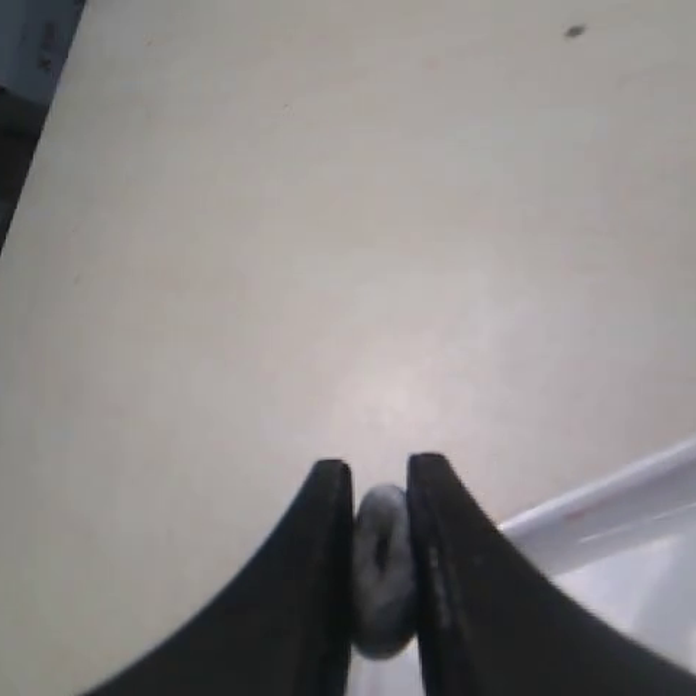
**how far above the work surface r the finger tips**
about 11.6cm

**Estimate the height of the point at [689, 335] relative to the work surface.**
about 0.0cm

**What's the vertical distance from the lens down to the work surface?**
about 20.5cm

